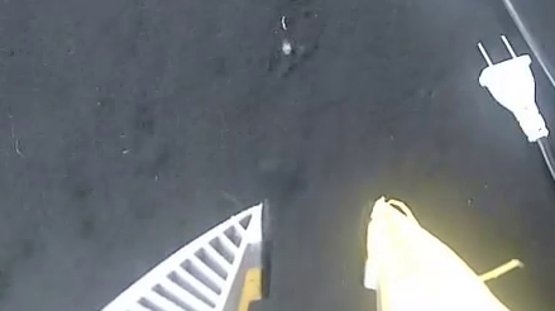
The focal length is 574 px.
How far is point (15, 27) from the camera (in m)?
0.29
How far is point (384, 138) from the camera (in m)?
0.26
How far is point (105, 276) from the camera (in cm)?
24.9
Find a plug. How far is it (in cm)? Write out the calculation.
Position in the image: (507, 86)
Endpoints: (491, 96), (536, 85)
Size in the image = sqrt((536 - 491)^2 + (96 - 85)^2) = 46 px
True size: about 2.1 cm
Distance = focal length * true size / size in the image = 574 * 2.1 / 46 = 26.2 cm
